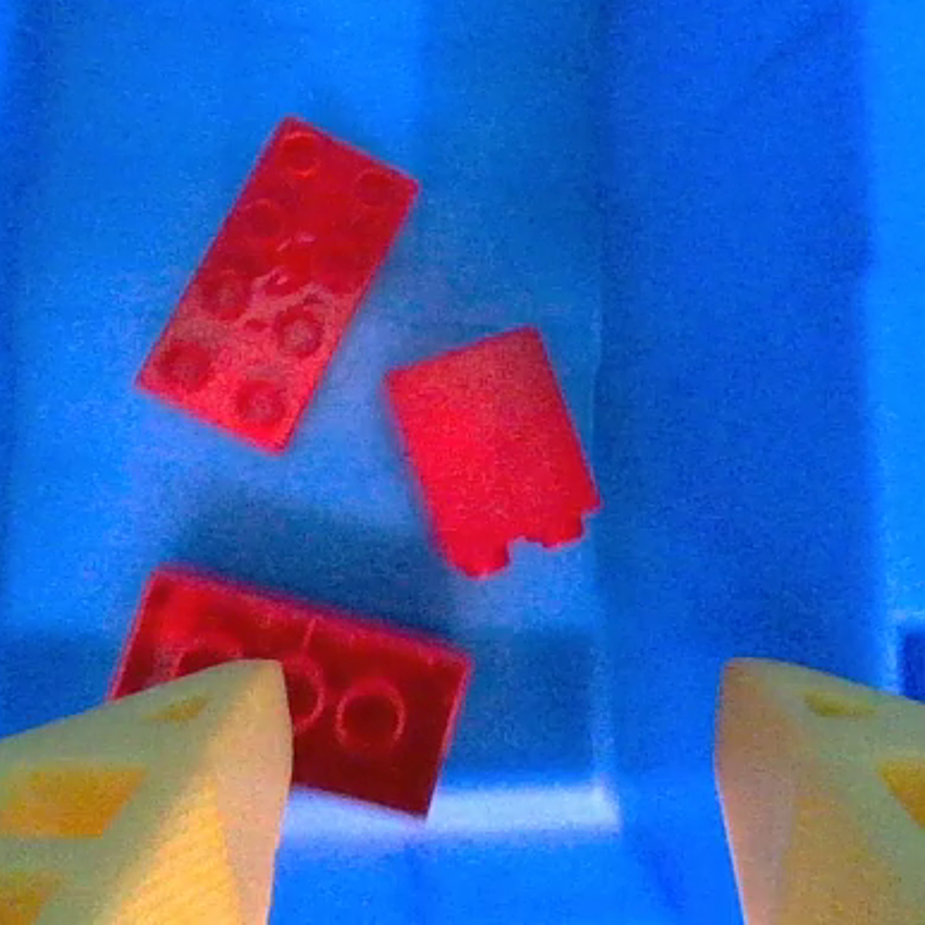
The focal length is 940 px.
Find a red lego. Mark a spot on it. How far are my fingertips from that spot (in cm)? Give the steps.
Where the fingertips would meet: pixel (502, 708), depth ≈ 9.3 cm
Red lego: pixel (259, 321), depth ≈ 18.5 cm
Ahead = object depth - fingertip depth = 18.5 - 9.3 = 9.2 cm
Right of the fingertips ≈ -4.7 cm
Down from the fingertips ≈ -4.2 cm
Total distance = √(ahead² + right² + down²) = √(9.2² + (-4.7)² + (-4.2)²) = 11.2 cm
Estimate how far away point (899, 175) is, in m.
0.110
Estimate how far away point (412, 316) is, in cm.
20.9
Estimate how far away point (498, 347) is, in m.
0.188
